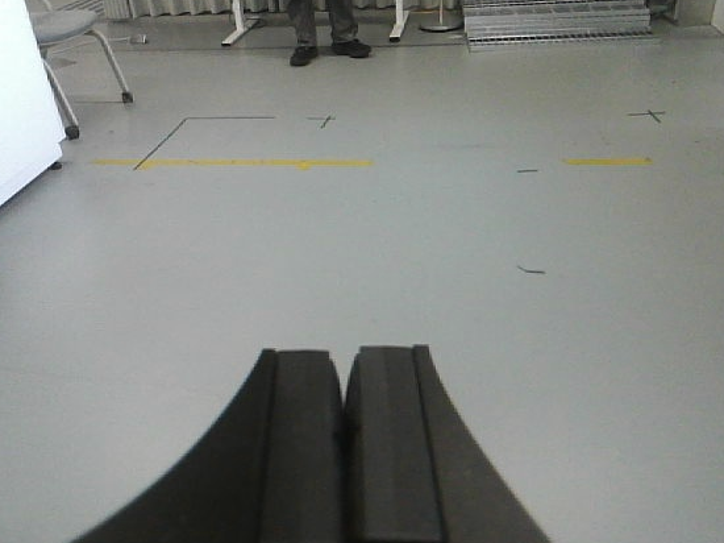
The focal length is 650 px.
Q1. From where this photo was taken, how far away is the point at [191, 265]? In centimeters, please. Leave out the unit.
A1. 182.5

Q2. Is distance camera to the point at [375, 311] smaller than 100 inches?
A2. Yes

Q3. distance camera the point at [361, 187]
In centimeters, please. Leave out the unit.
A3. 216.9

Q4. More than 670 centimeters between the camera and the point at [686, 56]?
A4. No

